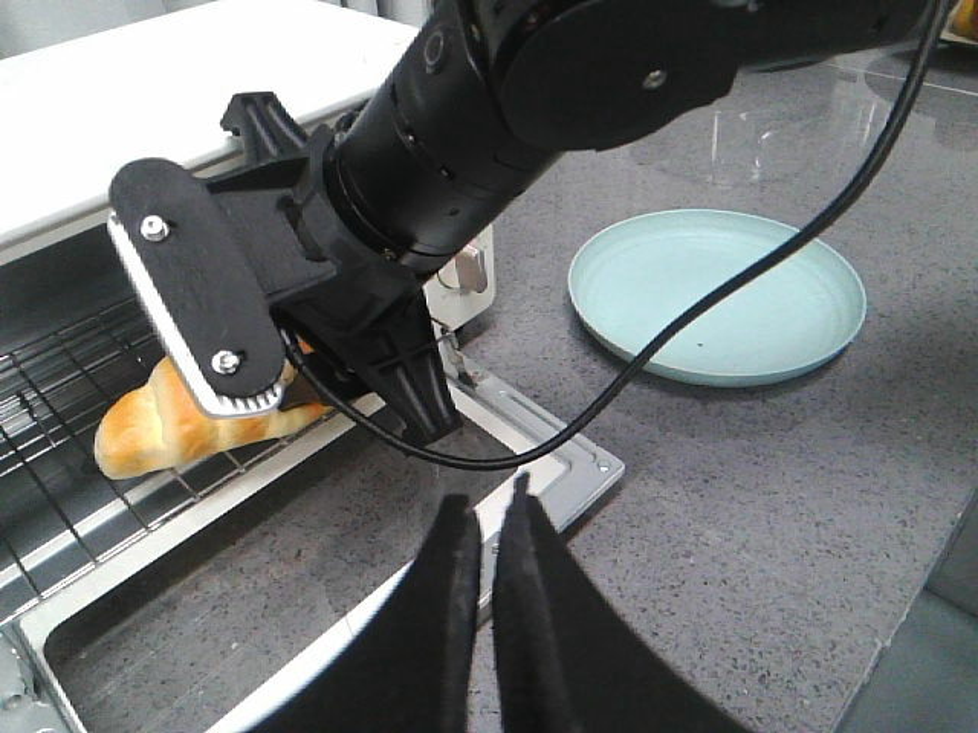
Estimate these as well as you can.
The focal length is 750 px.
**gripper pushed 21 inches where it points... still short of the bread seen at (155, 431)? Return a boolean.**
false

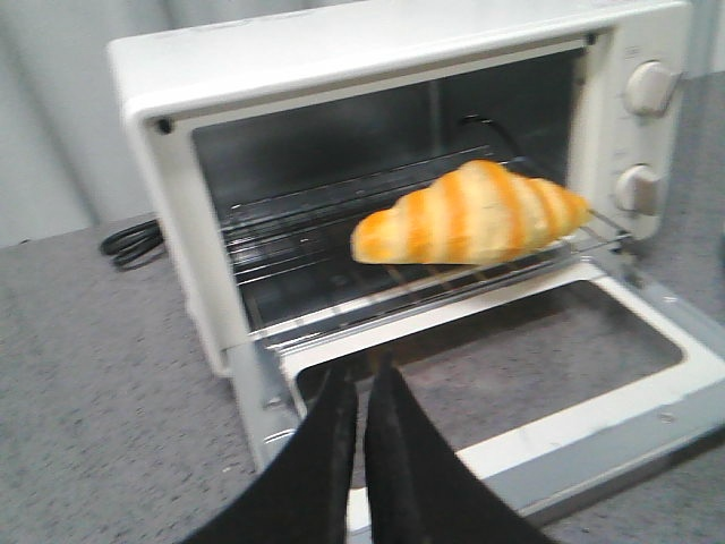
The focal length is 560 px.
**gripper pushed 5 inches where it points... still short of the oven? Return a boolean.**
true

